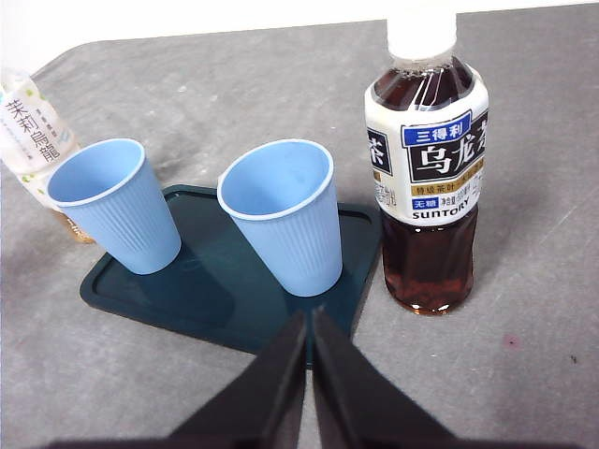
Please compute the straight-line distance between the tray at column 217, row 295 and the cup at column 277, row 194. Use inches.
approximately 4 in

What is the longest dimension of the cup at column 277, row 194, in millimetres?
approximately 116 mm

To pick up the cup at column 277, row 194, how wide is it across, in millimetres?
approximately 71 mm

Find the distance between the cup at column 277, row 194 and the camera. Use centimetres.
approximately 33 cm

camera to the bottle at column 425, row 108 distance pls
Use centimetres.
approximately 20 cm

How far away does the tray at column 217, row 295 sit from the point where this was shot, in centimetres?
approximately 36 cm

